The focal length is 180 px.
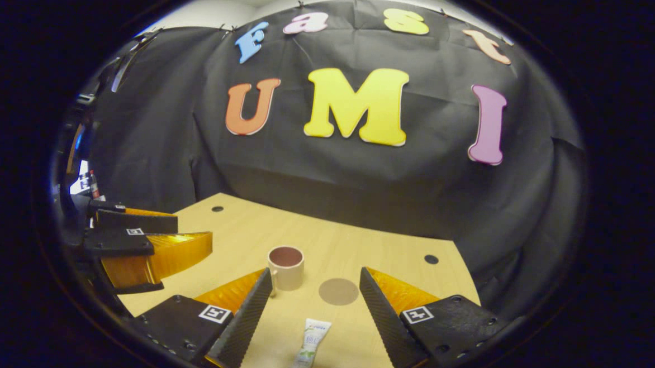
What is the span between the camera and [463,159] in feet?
1.68

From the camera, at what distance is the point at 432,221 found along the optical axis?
0.64 metres

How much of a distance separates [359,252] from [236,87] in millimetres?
1185

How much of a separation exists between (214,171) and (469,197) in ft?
4.58

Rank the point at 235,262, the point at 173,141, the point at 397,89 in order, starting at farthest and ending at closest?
the point at 173,141 → the point at 397,89 → the point at 235,262

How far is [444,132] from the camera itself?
0.52m

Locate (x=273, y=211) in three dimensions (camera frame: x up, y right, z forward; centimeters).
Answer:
(-15.0, -26.5, 83.4)

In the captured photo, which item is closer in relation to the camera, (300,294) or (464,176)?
(300,294)

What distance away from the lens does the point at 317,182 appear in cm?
77.7

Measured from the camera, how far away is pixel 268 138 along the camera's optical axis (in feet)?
2.71

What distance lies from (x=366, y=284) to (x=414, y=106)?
26.49 inches

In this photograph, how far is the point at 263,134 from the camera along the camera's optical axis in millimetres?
837

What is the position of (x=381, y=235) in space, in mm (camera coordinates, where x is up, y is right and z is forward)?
(-243, 232, 702)

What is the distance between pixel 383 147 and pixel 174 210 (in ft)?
4.33

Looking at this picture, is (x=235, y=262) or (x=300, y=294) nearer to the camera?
(x=300, y=294)

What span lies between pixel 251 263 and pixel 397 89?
872 millimetres

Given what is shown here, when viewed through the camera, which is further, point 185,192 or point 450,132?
point 185,192

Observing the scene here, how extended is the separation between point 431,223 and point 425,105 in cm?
53.0

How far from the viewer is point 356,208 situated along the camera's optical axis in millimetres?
743

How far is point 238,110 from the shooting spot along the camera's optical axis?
86.8cm

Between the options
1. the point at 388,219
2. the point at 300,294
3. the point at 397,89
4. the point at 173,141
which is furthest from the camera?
the point at 173,141

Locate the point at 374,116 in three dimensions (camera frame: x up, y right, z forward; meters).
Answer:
(0.296, 0.181, 0.630)

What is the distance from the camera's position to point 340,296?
0.39 m
